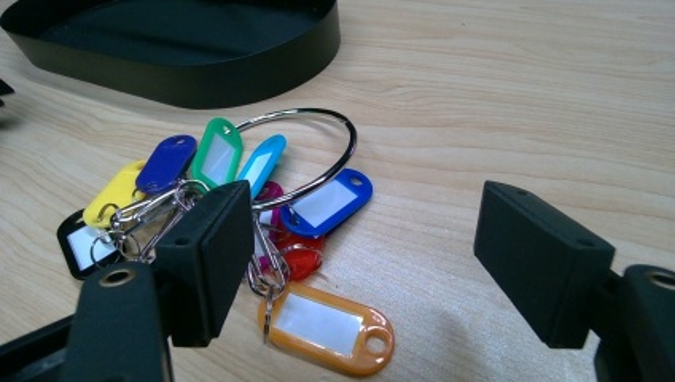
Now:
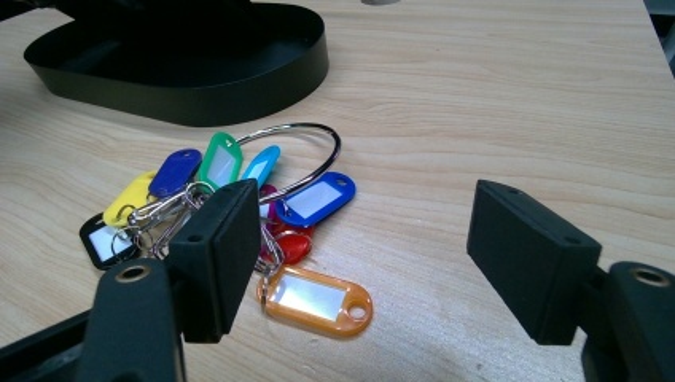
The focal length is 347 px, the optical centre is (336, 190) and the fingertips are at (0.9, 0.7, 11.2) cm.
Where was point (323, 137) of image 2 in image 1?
[334, 125]
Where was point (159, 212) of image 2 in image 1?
[147, 213]
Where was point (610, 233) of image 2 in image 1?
out of view
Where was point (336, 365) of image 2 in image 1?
out of view
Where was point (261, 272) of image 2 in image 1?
[264, 294]
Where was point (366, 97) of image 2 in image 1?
[384, 79]
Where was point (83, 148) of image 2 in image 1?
[65, 131]
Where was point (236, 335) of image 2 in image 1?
[234, 367]
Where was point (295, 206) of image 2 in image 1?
[303, 211]
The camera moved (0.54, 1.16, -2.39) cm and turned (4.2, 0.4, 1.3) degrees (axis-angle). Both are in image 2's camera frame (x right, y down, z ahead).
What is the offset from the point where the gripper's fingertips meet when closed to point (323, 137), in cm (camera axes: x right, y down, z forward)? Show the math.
Same point in image 1: (334, 125)
Lens distortion: small
Corrected for the turn = (334, 125) rotated by (-4.2, -0.4, -1.3) degrees = (330, 151)
Parallax in y = 151 - 137 = 14 px
Pixels from centre = 151 - 190 = -39 px
Depth = (focal length * move down - pixels from centre * move ahead) / parallax = (347 * 1.16 - (-39) * (-2.39)) / 14 = (402.52 - 93.21) / 14 = 309.31 / 14 = 22.1 cm
Right of the camera = (x - centre x) * depth / focal length = (323 - 336) * 22.1 / 347 = -0.8 cm
Down from the camera = (y - centre y) * depth / focal length = (137 - 190) * 22.1 / 347 = -3.4 cm
Offset = (right, down, depth) - fingertips = (-0.8, -3.4, 22.1) - (0.9, 0.7, 11.2) = (-1.7, -4.1, 10.9) cm
Between the fingers? no
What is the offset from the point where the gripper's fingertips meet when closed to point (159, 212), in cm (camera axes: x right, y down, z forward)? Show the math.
Same point in image 1: (147, 213)
Lens distortion: small
Corrected for the turn = (147, 213) rotated by (-4.2, -0.4, -1.3) degrees = (143, 243)
Parallax in y = 243 - 212 = 31 px
Pixels from centre = 243 - 190 = 53 px
Depth = (focal length * move down - pixels from centre * move ahead) / parallax = (347 * 1.16 - 53 * (-2.39)) / 31 = (402.52 - (-126.67)) / 31 = 529.19 / 31 = 17.1 cm
Right of the camera = (x - centre x) * depth / focal length = (159 - 336) * 17.1 / 347 = -8.7 cm
Down from the camera = (y - centre y) * depth / focal length = (212 - 190) * 17.1 / 347 = 1.1 cm
Offset = (right, down, depth) - fingertips = (-8.7, 1.1, 17.1) - (0.9, 0.7, 11.2) = (-9.6, 0.4, 5.9) cm
Between the fingers? no
